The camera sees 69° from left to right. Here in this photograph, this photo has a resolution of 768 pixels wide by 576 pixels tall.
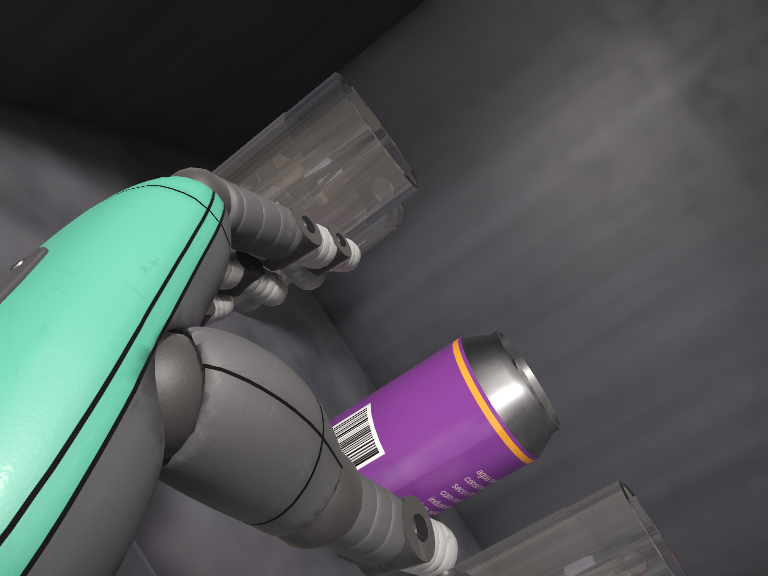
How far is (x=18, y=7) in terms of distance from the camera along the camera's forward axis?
0.710ft

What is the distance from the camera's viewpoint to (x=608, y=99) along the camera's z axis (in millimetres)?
388

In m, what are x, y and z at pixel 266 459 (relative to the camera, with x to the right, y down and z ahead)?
(-0.021, 0.031, 0.100)

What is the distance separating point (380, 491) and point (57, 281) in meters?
0.086

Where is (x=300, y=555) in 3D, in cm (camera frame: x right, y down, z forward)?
(-3.7, 11.8, 24.7)

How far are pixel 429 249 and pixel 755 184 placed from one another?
0.222m

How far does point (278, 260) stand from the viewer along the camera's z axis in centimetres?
17.9

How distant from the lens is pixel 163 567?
185 mm

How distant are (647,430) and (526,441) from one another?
20.5 centimetres

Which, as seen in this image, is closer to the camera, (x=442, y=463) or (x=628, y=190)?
(x=442, y=463)

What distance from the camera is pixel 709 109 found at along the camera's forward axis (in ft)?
1.229

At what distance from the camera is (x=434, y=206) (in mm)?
421

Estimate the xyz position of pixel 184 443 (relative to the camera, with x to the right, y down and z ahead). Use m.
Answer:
(-0.033, 0.026, 0.093)

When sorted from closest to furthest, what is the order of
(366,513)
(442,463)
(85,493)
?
(85,493), (366,513), (442,463)

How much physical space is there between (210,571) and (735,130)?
0.399 m

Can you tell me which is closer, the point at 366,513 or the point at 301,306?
the point at 366,513

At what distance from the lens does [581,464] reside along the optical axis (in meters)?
0.413

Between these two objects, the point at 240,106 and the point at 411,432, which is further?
the point at 240,106

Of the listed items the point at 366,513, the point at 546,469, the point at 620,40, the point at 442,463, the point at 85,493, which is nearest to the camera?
the point at 85,493

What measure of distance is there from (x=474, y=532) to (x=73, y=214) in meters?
0.357

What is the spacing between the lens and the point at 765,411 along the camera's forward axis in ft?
1.254

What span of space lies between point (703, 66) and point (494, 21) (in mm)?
143

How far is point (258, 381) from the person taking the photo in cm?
10.0
